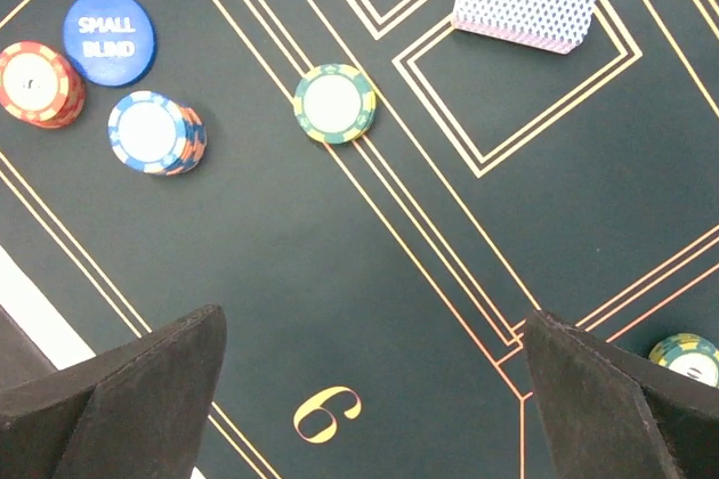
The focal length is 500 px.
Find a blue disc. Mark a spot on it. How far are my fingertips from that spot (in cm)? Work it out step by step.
Where the fingertips would meet: pixel (373, 318), depth ≈ 14.9 cm
Blue disc: pixel (110, 31), depth ≈ 26.1 cm
Ahead = object depth − fingertip depth = 26.1 − 14.9 = 11.2 cm
Right of the fingertips ≈ -14.2 cm
Down from the fingertips ≈ -13.9 cm
Straight-line distance = √(ahead² + right² + down²) = √(11.2² + (-14.2)² + (-13.9)²) = 22.8 cm
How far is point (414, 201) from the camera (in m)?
0.277
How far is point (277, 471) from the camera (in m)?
0.307
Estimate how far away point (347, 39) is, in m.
0.263
